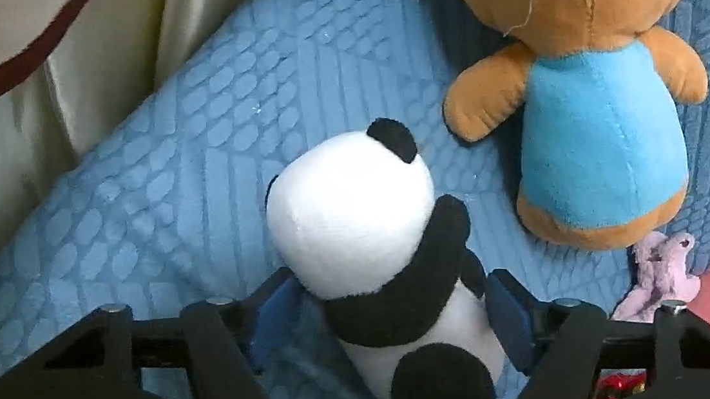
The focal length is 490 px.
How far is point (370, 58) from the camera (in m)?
0.234
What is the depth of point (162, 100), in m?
0.170
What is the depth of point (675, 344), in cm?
7.9
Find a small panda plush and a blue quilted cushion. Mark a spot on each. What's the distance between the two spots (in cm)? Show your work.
Small panda plush: pixel (357, 213), depth ≈ 12.3 cm
Blue quilted cushion: pixel (267, 84), depth ≈ 19.7 cm
Offset across the image ≈ 6.6 cm
Depth offset = 19.7 − 12.3 = 7.4 cm
Distance = √(offset across the image² + depth offset²) = √(6.6² + 7.4²) = 9.9 cm
